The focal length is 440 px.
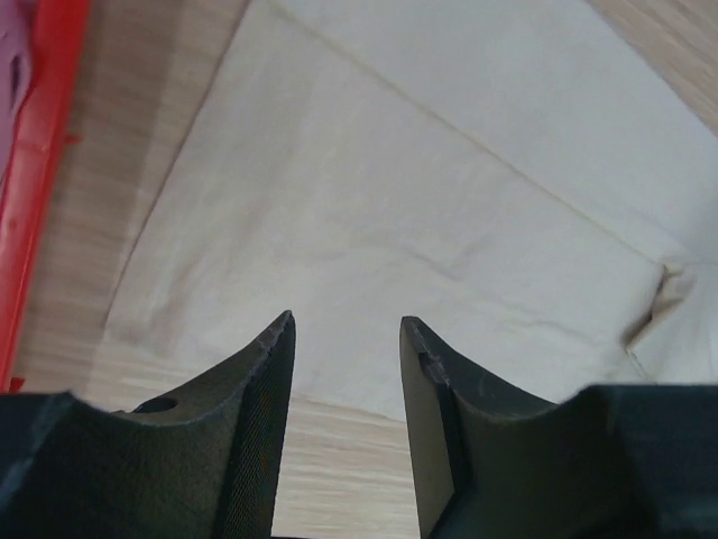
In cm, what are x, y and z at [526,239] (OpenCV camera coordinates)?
(13.2, -2.5, 34.7)

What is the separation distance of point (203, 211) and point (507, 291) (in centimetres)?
23.8

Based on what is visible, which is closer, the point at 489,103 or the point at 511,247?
the point at 489,103

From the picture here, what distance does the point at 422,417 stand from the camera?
104mm

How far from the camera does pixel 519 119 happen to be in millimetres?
314

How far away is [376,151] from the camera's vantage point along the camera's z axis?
0.289m

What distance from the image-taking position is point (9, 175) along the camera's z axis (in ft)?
0.549

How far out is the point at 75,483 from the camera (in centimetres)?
3.6

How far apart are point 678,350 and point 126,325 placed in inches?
19.97

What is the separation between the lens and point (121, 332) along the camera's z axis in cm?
27.2

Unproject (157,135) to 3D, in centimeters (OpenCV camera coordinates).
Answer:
(-11.4, -7.7, 24.6)

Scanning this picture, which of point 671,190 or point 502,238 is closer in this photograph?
point 502,238

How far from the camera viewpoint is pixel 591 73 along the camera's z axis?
322 mm

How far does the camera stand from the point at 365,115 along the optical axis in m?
0.279

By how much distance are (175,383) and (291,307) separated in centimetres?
9.2

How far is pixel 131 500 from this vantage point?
0.149 feet

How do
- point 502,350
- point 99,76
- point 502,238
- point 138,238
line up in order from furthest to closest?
point 502,350 → point 502,238 → point 138,238 → point 99,76

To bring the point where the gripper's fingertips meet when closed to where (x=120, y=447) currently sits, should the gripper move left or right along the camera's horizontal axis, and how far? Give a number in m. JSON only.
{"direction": "left", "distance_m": 0.020}

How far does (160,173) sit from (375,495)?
308 mm

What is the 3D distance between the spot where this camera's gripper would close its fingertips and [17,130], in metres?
0.145

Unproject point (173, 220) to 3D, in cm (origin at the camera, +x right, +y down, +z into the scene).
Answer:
(-11.2, -3.1, 26.2)

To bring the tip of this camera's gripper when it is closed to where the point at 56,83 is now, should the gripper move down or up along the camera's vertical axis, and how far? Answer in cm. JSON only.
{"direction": "up", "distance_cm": 8.8}

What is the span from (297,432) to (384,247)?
0.156m

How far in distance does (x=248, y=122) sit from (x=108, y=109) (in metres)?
0.074

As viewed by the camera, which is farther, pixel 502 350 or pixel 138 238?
pixel 502 350

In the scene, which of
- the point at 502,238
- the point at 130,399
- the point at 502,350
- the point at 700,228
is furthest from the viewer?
the point at 700,228

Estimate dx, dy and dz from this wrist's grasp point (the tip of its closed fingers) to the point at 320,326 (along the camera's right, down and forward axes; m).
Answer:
(-0.025, 0.020, 0.164)
